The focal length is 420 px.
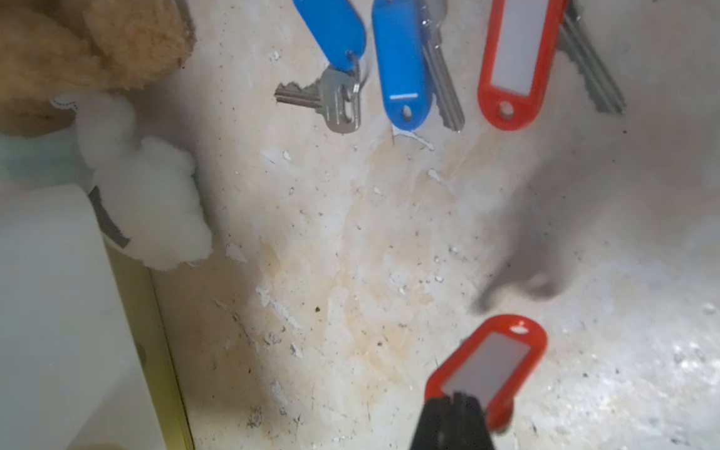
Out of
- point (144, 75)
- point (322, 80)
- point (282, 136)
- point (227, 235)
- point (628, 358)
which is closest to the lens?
point (628, 358)

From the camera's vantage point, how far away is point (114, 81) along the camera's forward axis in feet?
0.75

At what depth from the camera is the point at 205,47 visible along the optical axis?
232 mm

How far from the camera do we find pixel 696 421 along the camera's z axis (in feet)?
0.38

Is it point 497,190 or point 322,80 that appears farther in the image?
point 322,80

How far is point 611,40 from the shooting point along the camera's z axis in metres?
0.10

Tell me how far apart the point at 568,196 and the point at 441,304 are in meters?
0.07

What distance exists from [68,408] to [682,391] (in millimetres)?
204

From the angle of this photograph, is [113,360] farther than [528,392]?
Yes

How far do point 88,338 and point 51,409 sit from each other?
22mm

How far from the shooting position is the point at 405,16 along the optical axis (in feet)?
0.46

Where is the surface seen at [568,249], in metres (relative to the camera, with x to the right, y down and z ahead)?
(0.068, 0.007, 0.129)

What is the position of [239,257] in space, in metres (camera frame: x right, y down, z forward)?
(-0.065, 0.015, 0.259)

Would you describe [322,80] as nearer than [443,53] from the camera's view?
No

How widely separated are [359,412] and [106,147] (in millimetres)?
189

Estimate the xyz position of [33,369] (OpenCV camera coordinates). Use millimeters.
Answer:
(-105, 43, 168)

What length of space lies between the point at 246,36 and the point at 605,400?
0.684 ft

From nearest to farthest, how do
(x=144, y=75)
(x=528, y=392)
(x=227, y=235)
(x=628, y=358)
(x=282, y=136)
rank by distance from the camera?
(x=628, y=358), (x=528, y=392), (x=282, y=136), (x=144, y=75), (x=227, y=235)

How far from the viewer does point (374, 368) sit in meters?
0.21

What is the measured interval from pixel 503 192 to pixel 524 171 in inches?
0.41

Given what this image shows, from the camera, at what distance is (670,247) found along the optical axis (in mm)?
108

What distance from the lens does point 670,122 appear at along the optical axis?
100 millimetres

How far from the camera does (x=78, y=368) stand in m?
0.18
